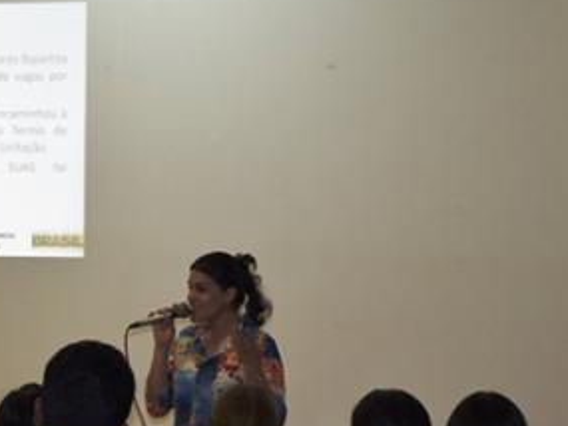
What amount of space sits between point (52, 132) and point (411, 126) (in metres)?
1.81

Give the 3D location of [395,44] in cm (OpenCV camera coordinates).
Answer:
(55, -84, 569)

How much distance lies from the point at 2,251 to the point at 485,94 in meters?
2.58

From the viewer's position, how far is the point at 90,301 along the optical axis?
5839 mm

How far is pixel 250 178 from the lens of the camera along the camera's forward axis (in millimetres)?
5751

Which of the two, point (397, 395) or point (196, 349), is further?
point (196, 349)

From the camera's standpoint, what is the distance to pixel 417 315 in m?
5.78

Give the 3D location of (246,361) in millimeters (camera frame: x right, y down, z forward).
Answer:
(-123, 482, 3650)

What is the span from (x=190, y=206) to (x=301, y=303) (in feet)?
2.50

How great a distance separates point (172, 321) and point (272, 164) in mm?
1996

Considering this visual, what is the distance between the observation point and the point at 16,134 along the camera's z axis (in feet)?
18.7

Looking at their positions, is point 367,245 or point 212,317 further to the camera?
point 367,245

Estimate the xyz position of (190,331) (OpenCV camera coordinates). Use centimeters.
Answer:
(-32, 40, 378)

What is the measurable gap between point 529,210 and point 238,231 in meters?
1.45

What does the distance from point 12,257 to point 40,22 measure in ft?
4.02

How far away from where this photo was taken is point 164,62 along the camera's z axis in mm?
5712

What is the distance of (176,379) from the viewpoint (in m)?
3.72

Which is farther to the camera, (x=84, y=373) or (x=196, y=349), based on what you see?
(x=196, y=349)

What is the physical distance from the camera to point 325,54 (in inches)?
224

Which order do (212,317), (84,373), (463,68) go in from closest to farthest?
(84,373) → (212,317) → (463,68)

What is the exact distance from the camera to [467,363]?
5.77 meters

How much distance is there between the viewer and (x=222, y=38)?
18.7 feet

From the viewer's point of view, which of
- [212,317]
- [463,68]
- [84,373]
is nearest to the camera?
[84,373]
